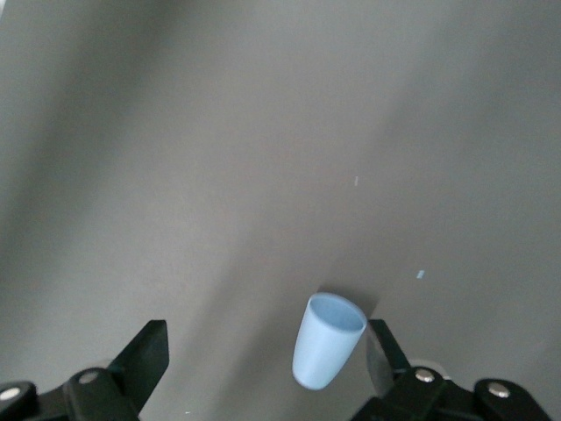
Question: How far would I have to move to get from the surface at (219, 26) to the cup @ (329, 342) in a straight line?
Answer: ~0.403 m

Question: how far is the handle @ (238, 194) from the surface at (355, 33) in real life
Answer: I can't see the handle here.

